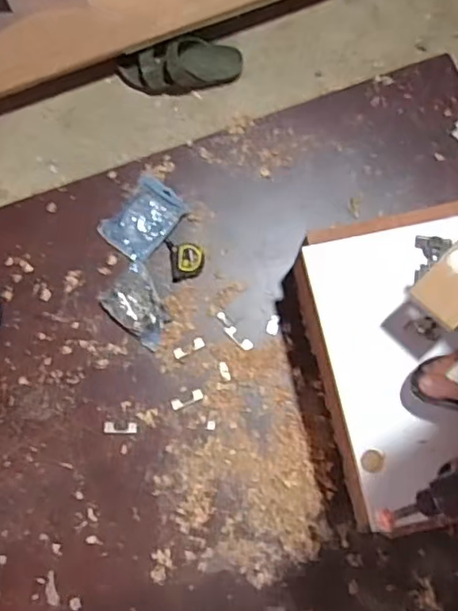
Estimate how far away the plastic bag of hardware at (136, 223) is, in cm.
128.5
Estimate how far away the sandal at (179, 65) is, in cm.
137.7
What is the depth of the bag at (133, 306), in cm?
123.5
